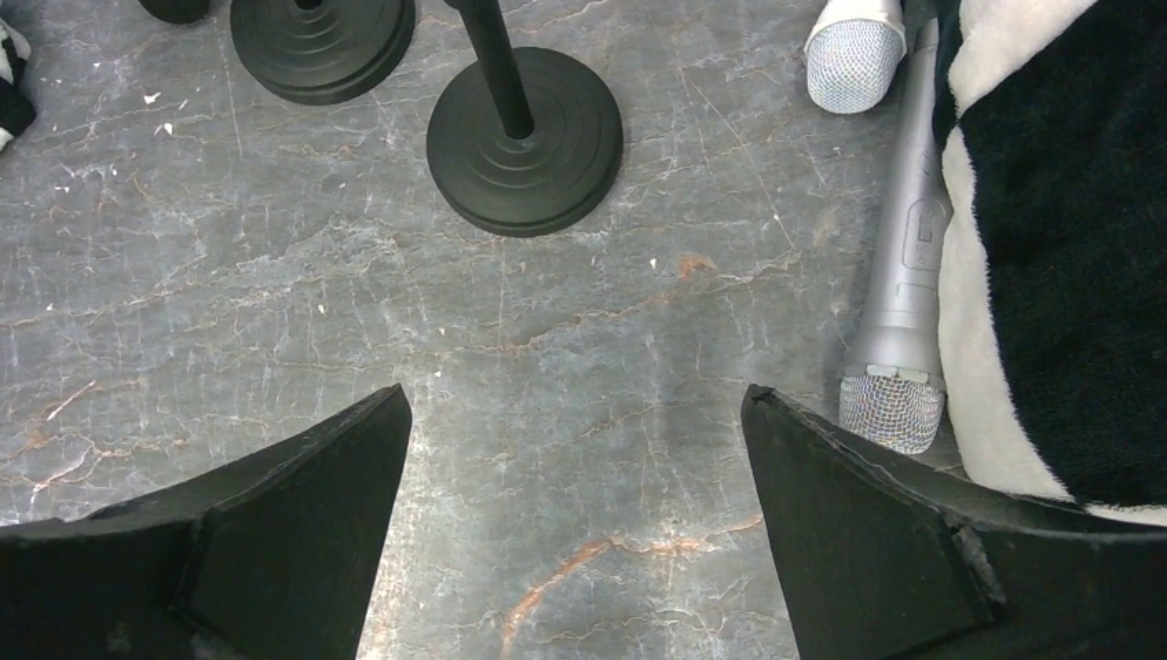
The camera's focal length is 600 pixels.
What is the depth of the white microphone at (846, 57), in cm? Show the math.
Real span ≈ 4.7 cm
Endpoints: (807, 57), (903, 57)
Span in the image = 903 - 807 = 96 px
Depth = focal length · real span / span in the image = 600 · 4.7 / 96 = 29.4 cm
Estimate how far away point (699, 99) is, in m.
0.344
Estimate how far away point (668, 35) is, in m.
0.352
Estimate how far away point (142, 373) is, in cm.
34.1
